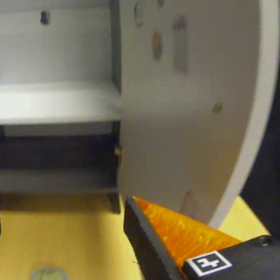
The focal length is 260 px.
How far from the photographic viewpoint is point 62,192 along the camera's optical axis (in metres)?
0.57

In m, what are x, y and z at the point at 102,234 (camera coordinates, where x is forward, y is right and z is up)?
(0.601, -0.074, -0.265)

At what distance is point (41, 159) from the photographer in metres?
0.67

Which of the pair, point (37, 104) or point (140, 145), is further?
point (37, 104)

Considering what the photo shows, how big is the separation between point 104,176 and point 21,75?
1.354 ft

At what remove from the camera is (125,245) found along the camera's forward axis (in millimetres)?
577

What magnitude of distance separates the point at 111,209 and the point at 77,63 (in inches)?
18.83

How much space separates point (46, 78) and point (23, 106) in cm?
21.1

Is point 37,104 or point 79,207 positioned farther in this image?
point 79,207

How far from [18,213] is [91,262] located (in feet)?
0.83

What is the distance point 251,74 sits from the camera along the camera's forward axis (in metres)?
0.14

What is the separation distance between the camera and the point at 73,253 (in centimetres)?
53.7

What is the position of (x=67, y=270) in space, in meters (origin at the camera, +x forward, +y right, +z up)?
(0.493, -0.128, -0.330)

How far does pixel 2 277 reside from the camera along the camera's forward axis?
436mm

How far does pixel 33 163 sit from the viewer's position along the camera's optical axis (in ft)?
2.13

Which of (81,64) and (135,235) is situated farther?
(81,64)

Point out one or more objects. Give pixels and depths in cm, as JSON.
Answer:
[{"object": "grey cabinet", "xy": [40, 34], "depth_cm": 64.0}, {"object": "wooden table", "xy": [56, 243], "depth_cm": 55.6}]

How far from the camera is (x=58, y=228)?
59.8cm
